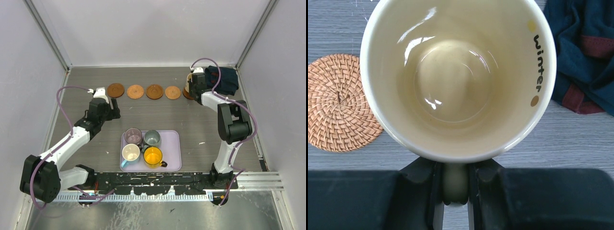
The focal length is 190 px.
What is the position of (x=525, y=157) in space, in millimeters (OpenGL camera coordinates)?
(76, -45, -211)

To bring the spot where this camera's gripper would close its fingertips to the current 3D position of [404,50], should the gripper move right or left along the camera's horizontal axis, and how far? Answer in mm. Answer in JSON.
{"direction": "left", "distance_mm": 28}

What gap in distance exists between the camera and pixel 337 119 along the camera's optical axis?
19.0 centimetres

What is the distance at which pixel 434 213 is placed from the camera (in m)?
0.07

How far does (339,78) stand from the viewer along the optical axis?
0.19m

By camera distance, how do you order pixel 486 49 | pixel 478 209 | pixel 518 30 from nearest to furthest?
1. pixel 478 209
2. pixel 518 30
3. pixel 486 49

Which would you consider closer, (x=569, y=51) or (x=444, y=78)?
(x=444, y=78)

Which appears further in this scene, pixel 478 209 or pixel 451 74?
pixel 451 74

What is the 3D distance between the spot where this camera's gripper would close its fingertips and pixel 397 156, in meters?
0.08

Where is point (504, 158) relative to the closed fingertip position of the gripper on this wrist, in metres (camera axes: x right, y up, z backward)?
(0.053, -0.028, -0.059)

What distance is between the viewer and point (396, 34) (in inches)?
3.59

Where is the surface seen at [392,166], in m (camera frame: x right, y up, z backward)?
(-0.070, -0.053, -0.198)

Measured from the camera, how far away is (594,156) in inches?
8.58

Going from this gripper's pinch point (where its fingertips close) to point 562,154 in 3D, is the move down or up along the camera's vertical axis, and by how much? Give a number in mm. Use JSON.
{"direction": "down", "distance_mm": 25}

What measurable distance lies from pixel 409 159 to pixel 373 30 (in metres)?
0.15

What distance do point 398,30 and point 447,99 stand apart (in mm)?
57

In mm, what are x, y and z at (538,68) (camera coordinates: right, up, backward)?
(37, 22, -85)

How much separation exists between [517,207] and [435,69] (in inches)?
4.56

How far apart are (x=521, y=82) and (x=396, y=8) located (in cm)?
6.8

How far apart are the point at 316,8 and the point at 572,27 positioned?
0.863ft

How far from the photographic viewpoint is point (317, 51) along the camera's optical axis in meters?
0.19

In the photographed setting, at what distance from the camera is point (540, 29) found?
3.16 inches

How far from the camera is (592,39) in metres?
0.17

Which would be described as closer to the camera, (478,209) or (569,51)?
(478,209)

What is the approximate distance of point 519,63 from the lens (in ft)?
0.33

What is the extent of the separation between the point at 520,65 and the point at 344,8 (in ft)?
0.66

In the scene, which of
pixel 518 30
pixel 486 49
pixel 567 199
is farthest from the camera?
pixel 486 49
